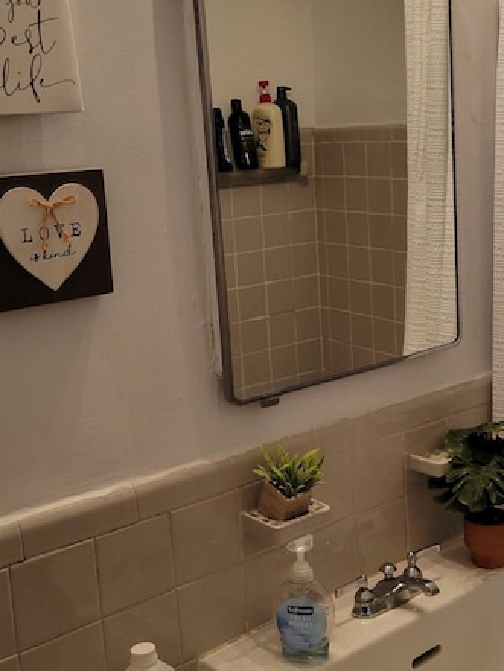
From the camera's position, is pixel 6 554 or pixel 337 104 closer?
pixel 6 554

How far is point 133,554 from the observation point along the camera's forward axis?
125 centimetres

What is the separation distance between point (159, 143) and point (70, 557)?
0.53 metres

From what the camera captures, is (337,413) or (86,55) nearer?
(86,55)

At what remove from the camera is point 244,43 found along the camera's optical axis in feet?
4.15

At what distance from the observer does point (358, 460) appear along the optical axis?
1.49m

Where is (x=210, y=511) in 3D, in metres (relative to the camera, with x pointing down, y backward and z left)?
(0.24, -1.32, 0.06)

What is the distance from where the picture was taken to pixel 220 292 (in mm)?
1284

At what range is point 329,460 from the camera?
145 centimetres

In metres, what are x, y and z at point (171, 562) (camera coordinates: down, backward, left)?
(0.30, -1.29, 0.11)

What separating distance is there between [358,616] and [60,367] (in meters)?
0.59

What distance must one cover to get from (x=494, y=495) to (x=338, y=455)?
0.87 feet

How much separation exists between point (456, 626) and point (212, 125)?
0.85 meters

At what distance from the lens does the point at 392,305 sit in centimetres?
150

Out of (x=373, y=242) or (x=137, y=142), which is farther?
(x=373, y=242)

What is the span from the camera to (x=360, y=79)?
1.41 m

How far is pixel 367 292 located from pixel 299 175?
0.22 metres

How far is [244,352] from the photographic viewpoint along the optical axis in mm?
1318

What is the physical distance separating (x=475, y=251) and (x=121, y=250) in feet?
2.30

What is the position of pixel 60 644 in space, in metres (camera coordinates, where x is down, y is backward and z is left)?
(0.38, -1.20, 0.23)

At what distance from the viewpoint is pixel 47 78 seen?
3.62 feet
